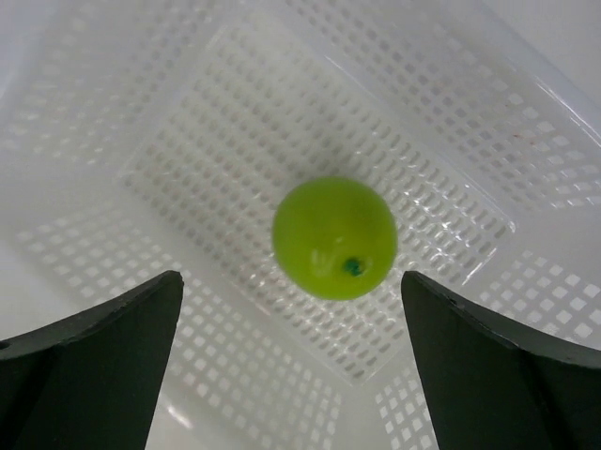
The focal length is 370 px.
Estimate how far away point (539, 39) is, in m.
0.26
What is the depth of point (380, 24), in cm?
21.5
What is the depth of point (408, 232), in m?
0.28
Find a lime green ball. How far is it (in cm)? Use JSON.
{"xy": [334, 230], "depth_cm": 21.0}
